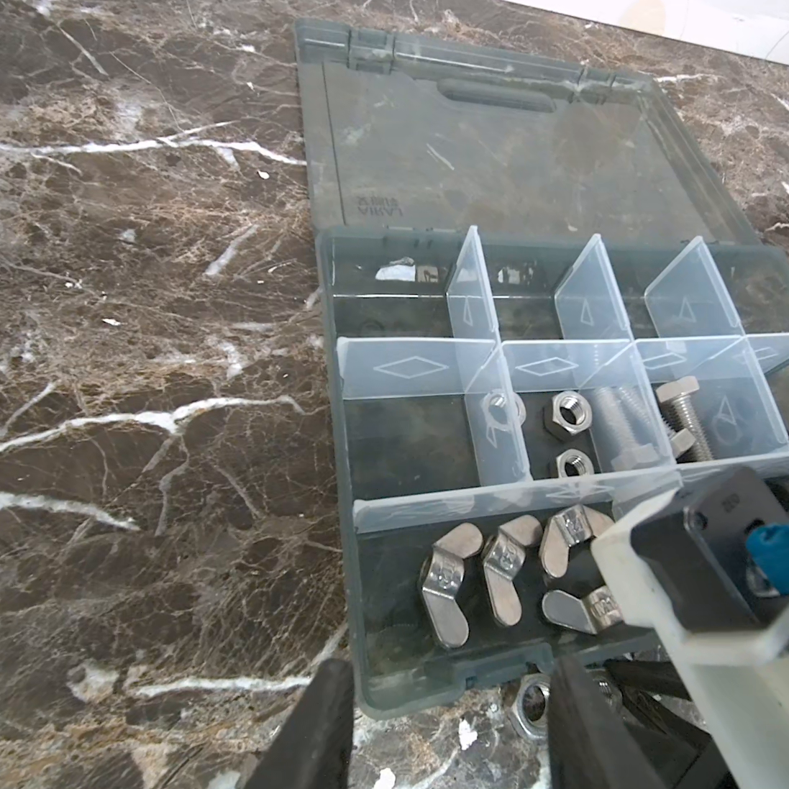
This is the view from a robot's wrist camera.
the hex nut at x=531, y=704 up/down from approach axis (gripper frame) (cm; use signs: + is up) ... -12
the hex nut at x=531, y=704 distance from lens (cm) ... 22
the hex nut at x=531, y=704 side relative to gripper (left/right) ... right
